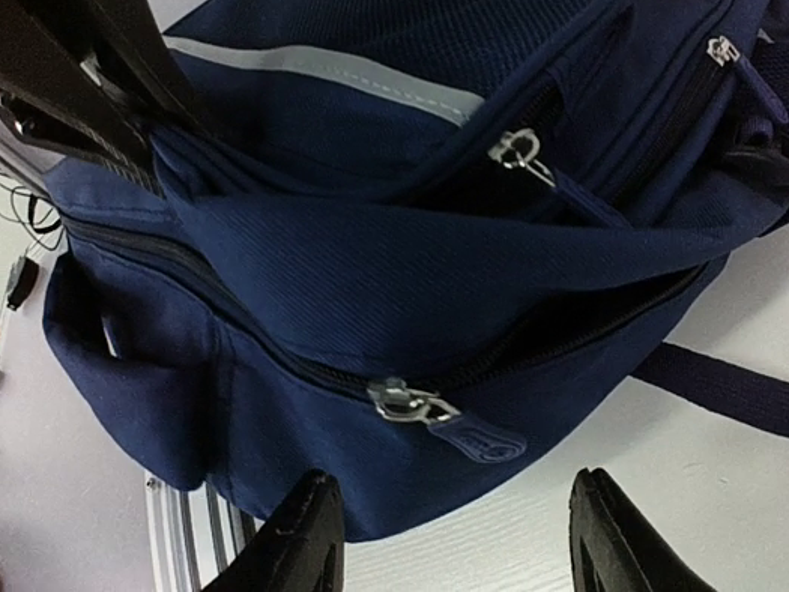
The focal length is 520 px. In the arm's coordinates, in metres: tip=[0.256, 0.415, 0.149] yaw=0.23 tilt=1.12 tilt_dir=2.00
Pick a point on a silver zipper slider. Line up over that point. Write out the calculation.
Silver zipper slider: at (402, 404)
Spot straight below the gripper: (592, 521)
Gap right in the image ≈ -0.012 m
Gap up in the image ≈ 0.017 m
Image right, in the arm's axes = (cos(yaw), sin(yaw)) = (cos(0.23), sin(0.23)) = (0.974, 0.228)
Image up, in the arm's axes = (-sin(yaw), cos(yaw)) = (-0.228, 0.974)
Move = gap right × image right + gap up × image up = -0.012 × (0.974, 0.228) + 0.017 × (-0.228, 0.974) = (-0.016, 0.014) m
Target = tip + move = (0.256, 0.415) + (-0.016, 0.014) = (0.240, 0.429) m
Distance to move = √((-0.016)² + 0.014²) = 0.021 m
Lined up to begin with (within 0.02 m)? 0.021 ≥ 0.02, so no
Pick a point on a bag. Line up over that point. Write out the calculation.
Bag: at (514, 111)
Spot straight below the gripper: (592, 521)
Gap right in the image ≈ 0.020 m (measured parallel to the ground, though from here the point appears left of the landing spot)
Gap up in the image ≈ 0.075 m
Image right, in the arm's axes = (cos(yaw), sin(yaw)) = (cos(0.23), sin(0.23)) = (0.974, 0.228)
Image up, in the arm's axes = (-sin(yaw), cos(yaw)) = (-0.228, 0.974)
Move = gap right × image right + gap up × image up = 0.020 × (0.974, 0.228) + 0.075 × (-0.228, 0.974) = (0.002, 0.078) m
Target = tip + move = (0.256, 0.415) + (0.002, 0.078) = (0.258, 0.493) m
Distance to move = √(0.002² + 0.078²) = 0.078 m
Lined up to begin with (within 0.02 m)? 0.078 ≥ 0.02, so no
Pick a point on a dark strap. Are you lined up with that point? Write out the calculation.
Dark strap: at (779, 407)
Spot straight below the gripper: (592, 521)
Gap right in the image ≈ 0.093 m
Gap up in the image ≈ 0.036 m
Image right, in the arm's axes = (cos(yaw), sin(yaw)) = (cos(0.23), sin(0.23)) = (0.974, 0.228)
Image up, in the arm's axes = (-sin(yaw), cos(yaw)) = (-0.228, 0.974)
Move = gap right × image right + gap up × image up = 0.093 × (0.974, 0.228) + 0.036 × (-0.228, 0.974) = (0.082, 0.056) m
Target = tip + move = (0.256, 0.415) + (0.082, 0.056) = (0.338, 0.471) m
Distance to move = √(0.082² + 0.056²) = 0.099 m
Lined up (within 0.02 m)? 0.099 ≥ 0.02, so no
